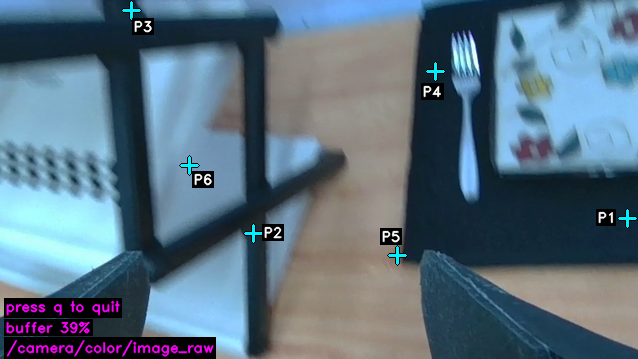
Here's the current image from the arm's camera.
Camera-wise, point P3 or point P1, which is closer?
Point P3
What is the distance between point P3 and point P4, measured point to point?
Approximately 406 mm
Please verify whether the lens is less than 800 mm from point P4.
Yes
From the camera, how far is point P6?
Approximately 399 mm
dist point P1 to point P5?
Approximately 201 mm
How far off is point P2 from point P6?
Approximately 103 mm
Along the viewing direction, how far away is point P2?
Approximately 475 mm
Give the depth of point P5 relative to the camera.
Approximately 539 mm
